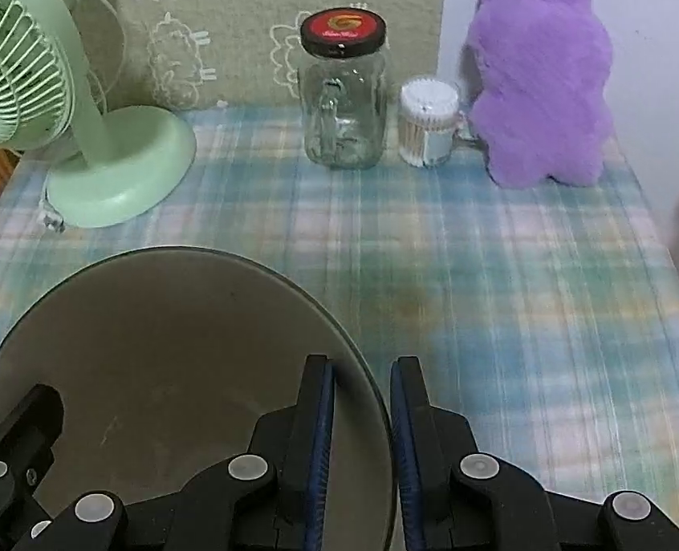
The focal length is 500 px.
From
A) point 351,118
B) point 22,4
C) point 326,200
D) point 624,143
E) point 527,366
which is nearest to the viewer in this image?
point 22,4

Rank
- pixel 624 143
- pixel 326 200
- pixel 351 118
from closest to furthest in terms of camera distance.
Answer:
pixel 351 118 < pixel 326 200 < pixel 624 143

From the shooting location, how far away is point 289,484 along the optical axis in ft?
0.25

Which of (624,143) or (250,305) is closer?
(250,305)

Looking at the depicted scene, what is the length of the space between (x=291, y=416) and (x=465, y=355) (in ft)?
0.93

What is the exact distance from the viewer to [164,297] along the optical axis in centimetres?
14.2

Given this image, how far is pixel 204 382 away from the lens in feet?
0.49

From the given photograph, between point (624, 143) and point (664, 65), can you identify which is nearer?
point (664, 65)

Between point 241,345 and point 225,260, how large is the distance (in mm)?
26

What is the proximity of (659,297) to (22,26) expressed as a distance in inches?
20.97

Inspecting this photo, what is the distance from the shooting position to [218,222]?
44.0 centimetres

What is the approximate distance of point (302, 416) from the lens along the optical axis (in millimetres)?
95

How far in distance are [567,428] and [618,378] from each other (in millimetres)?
63

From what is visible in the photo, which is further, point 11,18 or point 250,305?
point 11,18

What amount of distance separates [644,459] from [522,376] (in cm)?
11.9

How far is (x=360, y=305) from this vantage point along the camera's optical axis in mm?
387

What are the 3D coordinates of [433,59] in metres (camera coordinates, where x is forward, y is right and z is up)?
(0.489, 0.100, 0.231)

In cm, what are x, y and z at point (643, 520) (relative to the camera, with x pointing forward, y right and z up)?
(6.1, 4.8, -4.0)

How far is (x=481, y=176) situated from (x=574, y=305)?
15.8 centimetres

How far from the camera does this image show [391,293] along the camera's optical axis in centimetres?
39.3

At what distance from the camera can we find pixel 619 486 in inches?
11.50

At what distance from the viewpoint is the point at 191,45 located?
478 mm

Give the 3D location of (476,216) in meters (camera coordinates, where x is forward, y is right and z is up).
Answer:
(0.433, 0.123, 0.053)
